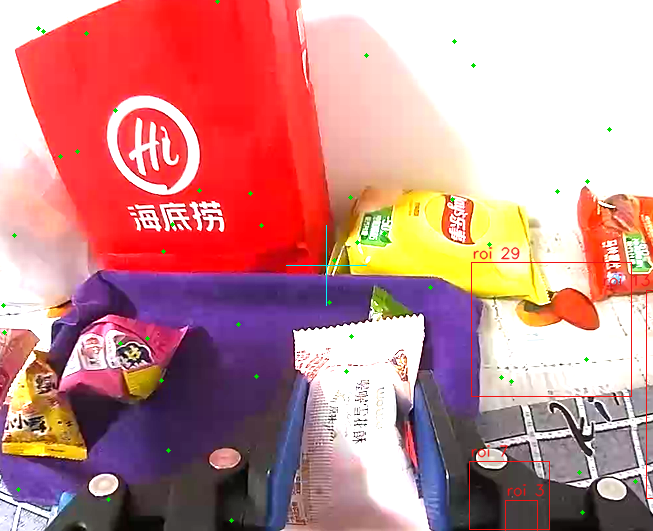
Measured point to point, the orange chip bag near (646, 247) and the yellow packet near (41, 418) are 538 mm apart.
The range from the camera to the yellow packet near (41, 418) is 226 mm.
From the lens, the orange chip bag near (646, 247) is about 303 mm away.
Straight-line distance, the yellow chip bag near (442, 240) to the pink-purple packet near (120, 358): 269 mm.
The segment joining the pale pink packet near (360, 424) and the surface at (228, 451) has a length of 38 mm.
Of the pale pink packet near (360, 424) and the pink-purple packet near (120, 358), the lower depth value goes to the pale pink packet.
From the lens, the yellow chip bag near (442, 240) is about 333 mm away.
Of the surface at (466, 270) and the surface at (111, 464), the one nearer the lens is the surface at (111, 464).
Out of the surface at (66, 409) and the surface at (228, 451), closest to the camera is the surface at (228, 451).
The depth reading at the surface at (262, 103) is 242 mm.
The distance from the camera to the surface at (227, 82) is 235 mm.
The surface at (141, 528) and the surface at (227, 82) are 242 mm apart.
